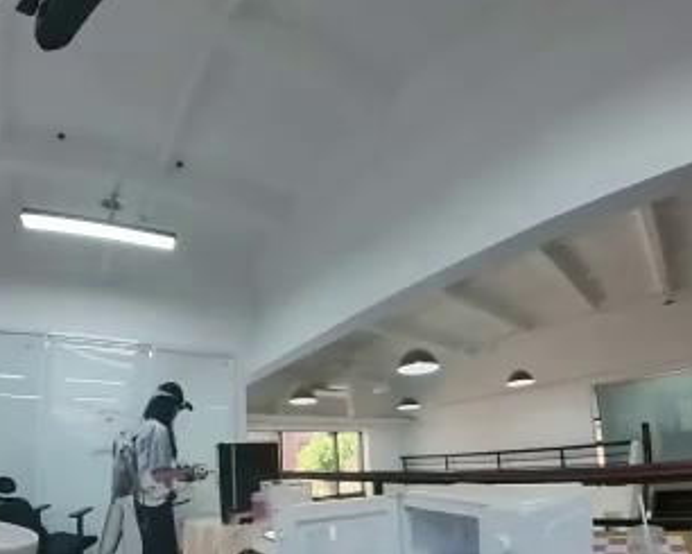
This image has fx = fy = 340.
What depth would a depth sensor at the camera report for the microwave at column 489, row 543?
Approximately 0.50 metres.
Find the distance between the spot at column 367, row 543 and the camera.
Approximately 0.71 metres.
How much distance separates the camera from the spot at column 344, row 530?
Approximately 0.71 metres.
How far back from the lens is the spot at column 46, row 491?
Approximately 2.11 metres.
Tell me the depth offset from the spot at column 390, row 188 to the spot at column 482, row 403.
Approximately 3.86 metres.
